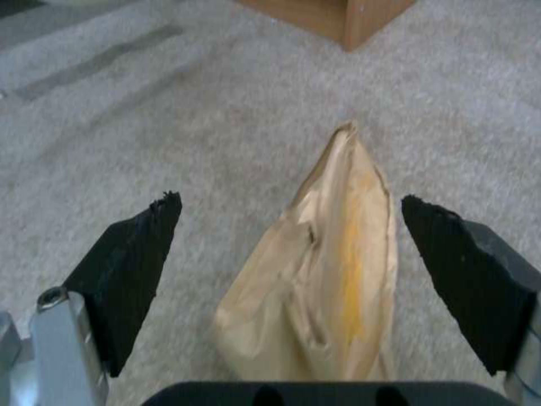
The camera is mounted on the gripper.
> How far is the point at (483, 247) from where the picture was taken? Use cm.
8.4
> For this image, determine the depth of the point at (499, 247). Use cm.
8.3
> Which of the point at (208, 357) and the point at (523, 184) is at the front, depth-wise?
point at (208, 357)
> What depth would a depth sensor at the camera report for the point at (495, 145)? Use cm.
29.6
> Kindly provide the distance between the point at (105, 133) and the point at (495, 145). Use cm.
44.7
